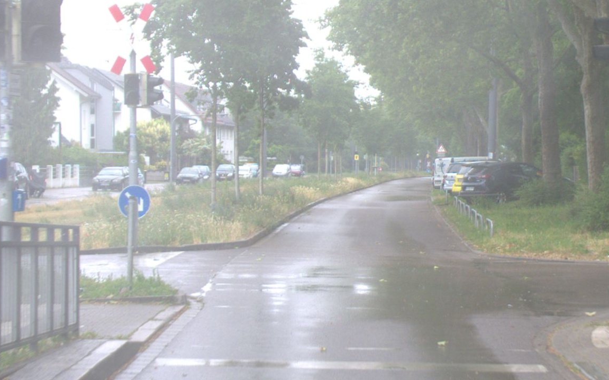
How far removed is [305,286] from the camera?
105ft

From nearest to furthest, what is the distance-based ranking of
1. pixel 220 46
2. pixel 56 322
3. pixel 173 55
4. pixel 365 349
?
1. pixel 56 322
2. pixel 365 349
3. pixel 173 55
4. pixel 220 46

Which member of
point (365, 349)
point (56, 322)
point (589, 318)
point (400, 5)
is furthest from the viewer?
point (400, 5)

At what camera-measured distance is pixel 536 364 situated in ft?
45.8

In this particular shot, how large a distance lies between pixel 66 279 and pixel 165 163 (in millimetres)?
17904

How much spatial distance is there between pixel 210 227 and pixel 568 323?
15.3 meters

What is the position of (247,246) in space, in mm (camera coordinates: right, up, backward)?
(-997, -975, -31869)

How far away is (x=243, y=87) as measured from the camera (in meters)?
37.9

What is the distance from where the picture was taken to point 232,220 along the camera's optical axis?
34396 millimetres

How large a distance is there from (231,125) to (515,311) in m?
20.1

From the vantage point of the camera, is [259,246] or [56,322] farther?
[259,246]

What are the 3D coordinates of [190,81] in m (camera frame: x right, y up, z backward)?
(-1.99, 1.89, -31.81)

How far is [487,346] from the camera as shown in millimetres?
15145

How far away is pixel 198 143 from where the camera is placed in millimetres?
31989

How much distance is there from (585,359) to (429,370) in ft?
4.61

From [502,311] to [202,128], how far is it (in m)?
14.0

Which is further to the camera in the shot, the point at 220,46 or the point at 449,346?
the point at 220,46

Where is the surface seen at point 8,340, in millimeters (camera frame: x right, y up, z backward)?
(-1930, -973, -11884)

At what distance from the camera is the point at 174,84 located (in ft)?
105

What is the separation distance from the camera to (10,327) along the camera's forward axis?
11.9m

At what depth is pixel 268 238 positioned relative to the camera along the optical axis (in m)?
34.6

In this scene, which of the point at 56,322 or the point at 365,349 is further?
the point at 365,349

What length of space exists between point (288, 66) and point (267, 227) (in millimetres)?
8483
